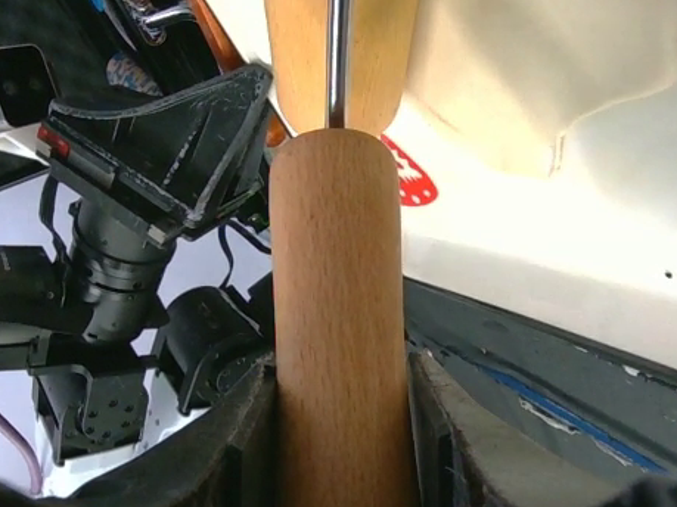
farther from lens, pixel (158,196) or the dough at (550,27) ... pixel (158,196)
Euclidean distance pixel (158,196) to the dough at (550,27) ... 10 inches
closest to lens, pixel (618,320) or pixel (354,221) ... pixel (354,221)
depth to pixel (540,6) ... 5 inches
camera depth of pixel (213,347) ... 18 inches
